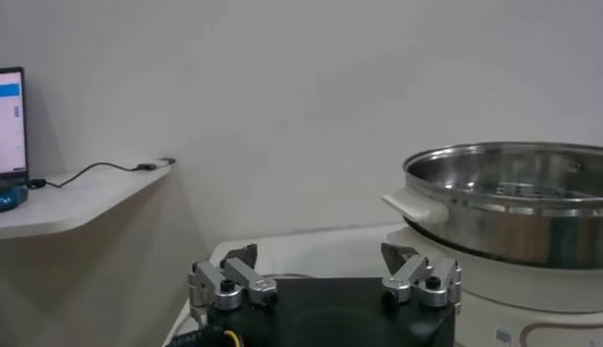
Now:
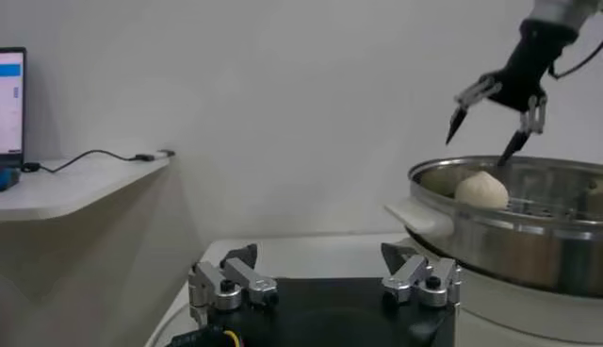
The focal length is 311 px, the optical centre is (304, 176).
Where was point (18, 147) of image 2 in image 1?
[22, 165]
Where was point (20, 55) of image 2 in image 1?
[18, 74]
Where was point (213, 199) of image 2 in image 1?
[216, 203]
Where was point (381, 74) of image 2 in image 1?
[371, 71]
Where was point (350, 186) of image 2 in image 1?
[349, 181]
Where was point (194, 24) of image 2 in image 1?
[186, 34]
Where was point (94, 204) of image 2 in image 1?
[99, 215]
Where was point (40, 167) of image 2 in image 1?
[45, 183]
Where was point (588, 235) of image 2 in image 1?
[574, 212]
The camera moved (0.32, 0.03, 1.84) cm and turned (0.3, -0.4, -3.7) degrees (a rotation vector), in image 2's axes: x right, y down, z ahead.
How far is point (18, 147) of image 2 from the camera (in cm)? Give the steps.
In image 1: (22, 165)
Lens distortion: small
Corrected for the turn = (22, 165) rotated by (-0.3, 0.4, 3.7) degrees = (27, 149)
Shift in x = 27 − 18 = 9 px, too small to triangulate
Estimated depth ≈ 65.6 cm
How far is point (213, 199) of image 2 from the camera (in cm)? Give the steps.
In image 1: (216, 203)
Lens distortion: small
Corrected for the turn = (216, 203) rotated by (-0.3, 0.4, 3.7) degrees = (217, 199)
Shift in x = 217 − 213 = 4 px, too small to triangulate
Estimated depth ≈ 74.7 cm
